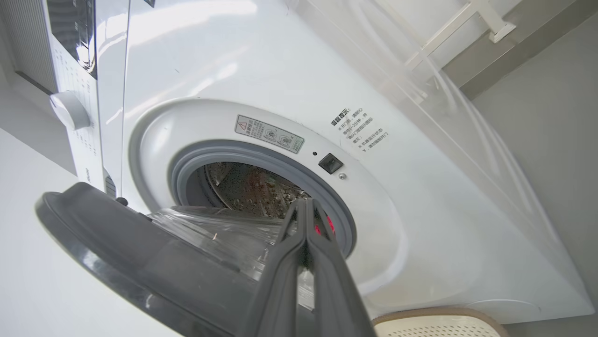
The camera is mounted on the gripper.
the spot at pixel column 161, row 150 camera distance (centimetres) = 32
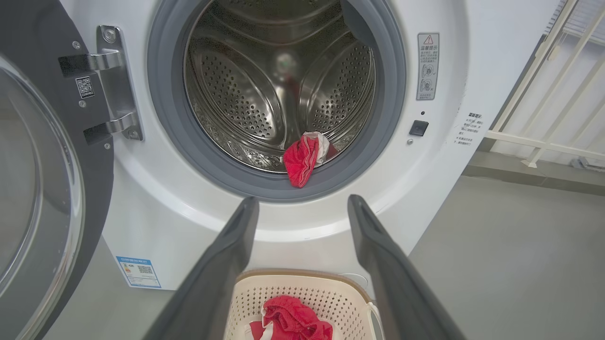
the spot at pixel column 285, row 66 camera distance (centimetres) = 62
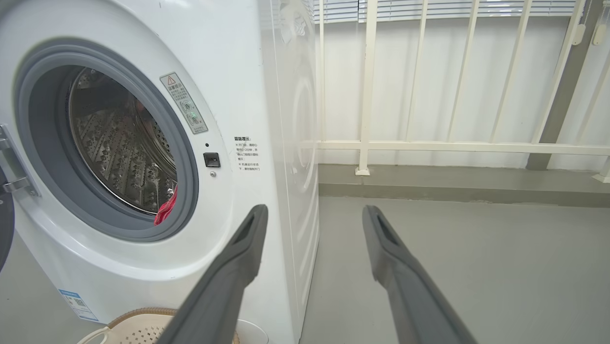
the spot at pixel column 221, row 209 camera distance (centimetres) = 38
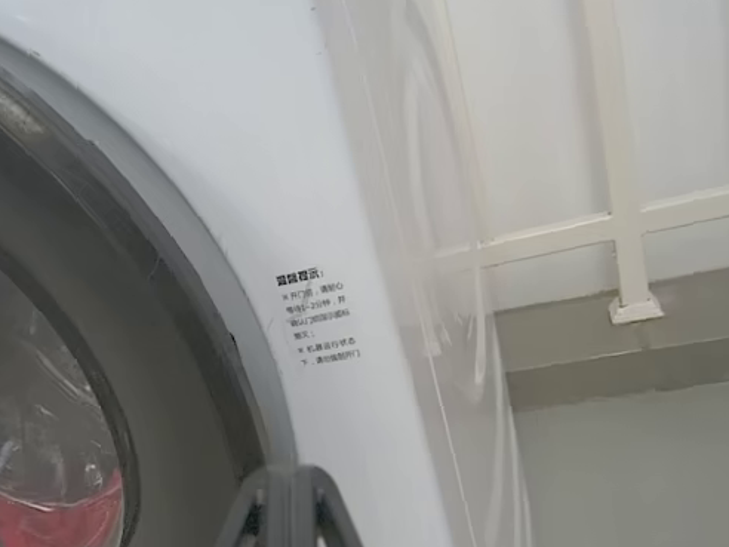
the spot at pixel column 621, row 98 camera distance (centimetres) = 110
